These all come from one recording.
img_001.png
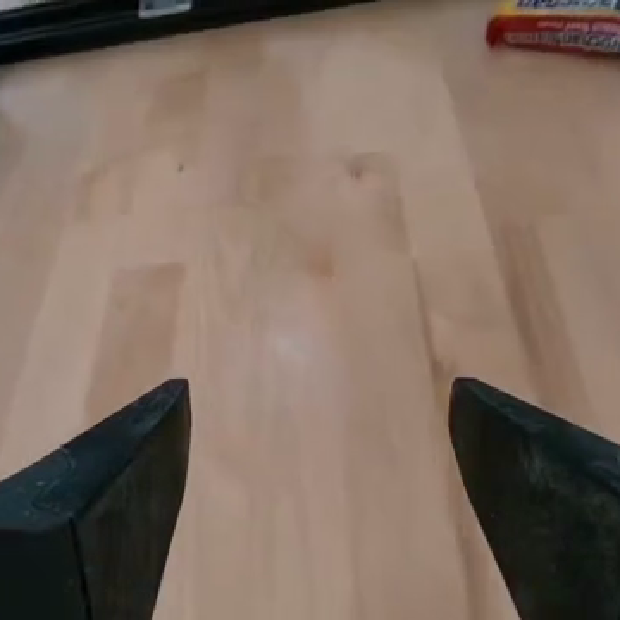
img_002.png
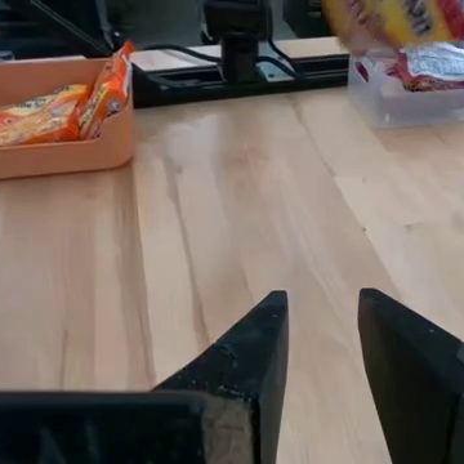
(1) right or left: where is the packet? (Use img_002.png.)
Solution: left
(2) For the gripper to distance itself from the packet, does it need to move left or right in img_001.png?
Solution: left
